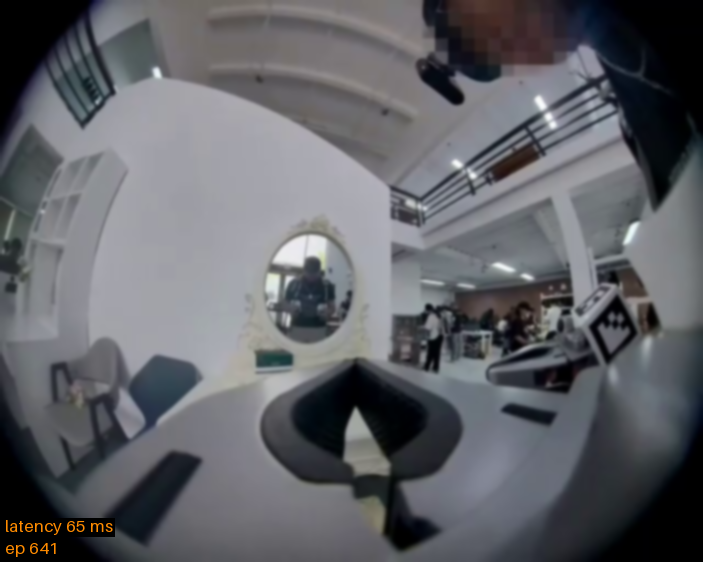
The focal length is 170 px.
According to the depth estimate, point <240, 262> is 68.1 centimeters from the camera.
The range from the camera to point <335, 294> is 83.3 centimeters.
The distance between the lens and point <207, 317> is 60.3 centimeters.
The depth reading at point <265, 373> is 56.5 centimeters.
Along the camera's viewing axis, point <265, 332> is 68.2 centimeters out.
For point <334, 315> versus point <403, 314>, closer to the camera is point <334, 315>.
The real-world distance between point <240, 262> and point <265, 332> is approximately 34.0 centimeters.
